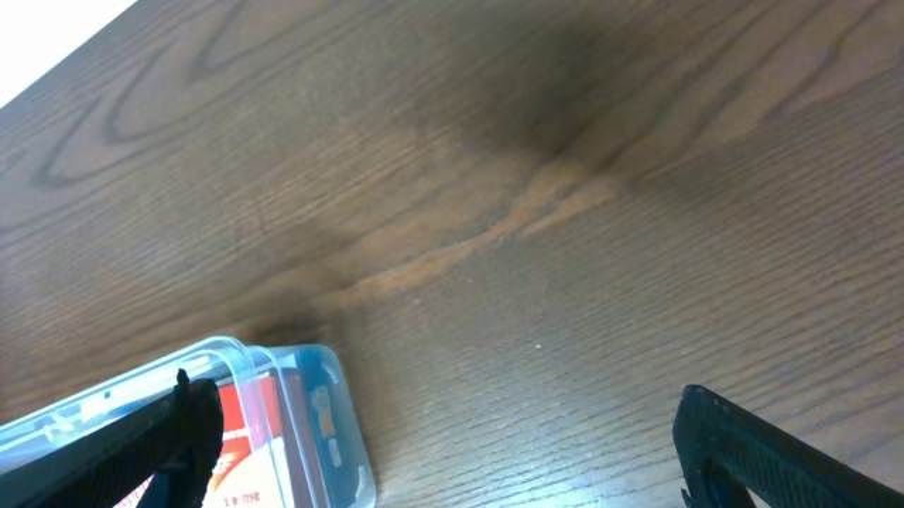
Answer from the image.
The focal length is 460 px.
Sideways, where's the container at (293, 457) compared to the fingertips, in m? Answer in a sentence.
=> I need to move sideways to line up with the container at (293, 457), and the move is 0.085 m to the left.
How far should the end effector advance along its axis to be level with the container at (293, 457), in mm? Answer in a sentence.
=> Counting only the direction the gripper points, the container at (293, 457) is ahead of the jaw tips by 106 mm.
